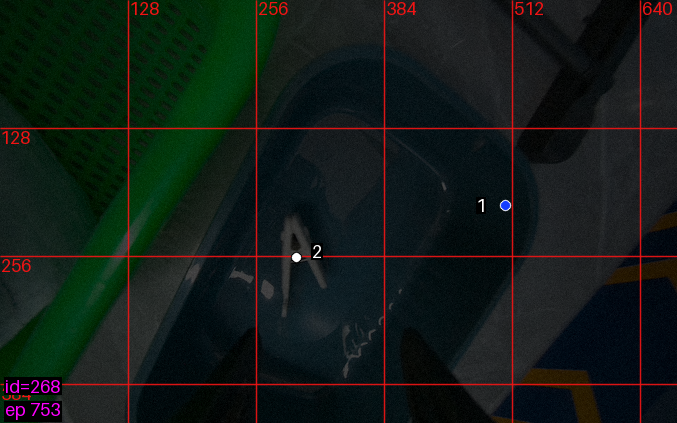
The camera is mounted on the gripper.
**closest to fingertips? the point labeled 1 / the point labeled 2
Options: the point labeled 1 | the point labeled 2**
the point labeled 2

